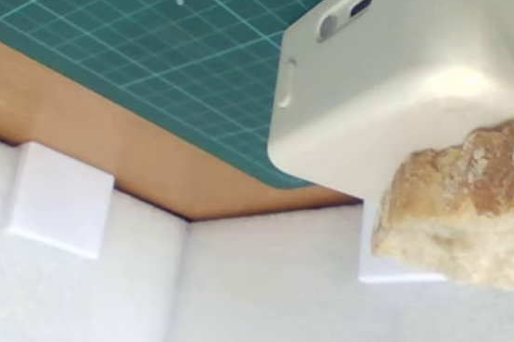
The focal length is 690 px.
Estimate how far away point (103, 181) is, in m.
0.534
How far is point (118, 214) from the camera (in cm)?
55.9
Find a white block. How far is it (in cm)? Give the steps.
Position in the image: (60, 199)
Opposite edges: (14, 185), (106, 214)
Span in pixels = sqrt((106 - 14)^2 + (214 - 185)^2) = 96 px
Actual span ≈ 7.5 cm
Distance = focal length * actual span / span in pixels = 690 * 7.5 / 96 = 53.9 cm
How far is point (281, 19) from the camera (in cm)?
29.6
